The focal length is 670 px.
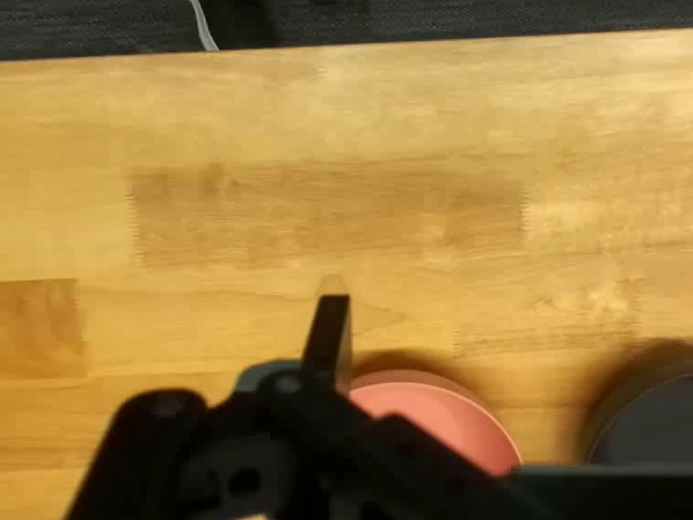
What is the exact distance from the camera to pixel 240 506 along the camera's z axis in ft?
0.387

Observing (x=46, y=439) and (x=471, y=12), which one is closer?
(x=46, y=439)

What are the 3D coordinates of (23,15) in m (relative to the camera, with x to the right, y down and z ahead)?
(-0.580, -0.442, 1.256)

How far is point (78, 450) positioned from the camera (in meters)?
0.535

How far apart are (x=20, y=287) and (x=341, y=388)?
1.435 ft

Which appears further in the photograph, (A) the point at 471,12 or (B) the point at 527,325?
(A) the point at 471,12

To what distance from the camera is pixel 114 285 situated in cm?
49.7

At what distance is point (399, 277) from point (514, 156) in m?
0.117

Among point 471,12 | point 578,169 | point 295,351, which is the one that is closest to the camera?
point 578,169

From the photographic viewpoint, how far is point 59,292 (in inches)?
19.75

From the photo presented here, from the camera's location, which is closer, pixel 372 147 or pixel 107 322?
pixel 372 147

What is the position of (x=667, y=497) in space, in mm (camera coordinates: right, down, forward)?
(44, 32, 88)

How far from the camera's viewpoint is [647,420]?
1.580ft

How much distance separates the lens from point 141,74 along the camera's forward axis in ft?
1.493

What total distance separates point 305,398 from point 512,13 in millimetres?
1205

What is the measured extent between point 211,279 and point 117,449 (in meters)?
0.393

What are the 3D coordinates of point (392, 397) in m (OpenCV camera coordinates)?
(0.034, 0.102, 0.496)

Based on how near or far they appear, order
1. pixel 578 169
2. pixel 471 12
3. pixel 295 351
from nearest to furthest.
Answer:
pixel 578 169 < pixel 295 351 < pixel 471 12

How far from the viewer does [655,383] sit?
0.458 metres

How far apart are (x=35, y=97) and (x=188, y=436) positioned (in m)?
0.427

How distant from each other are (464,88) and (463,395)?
0.209 meters

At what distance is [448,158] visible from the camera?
1.481ft

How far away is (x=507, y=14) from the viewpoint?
46.49 inches
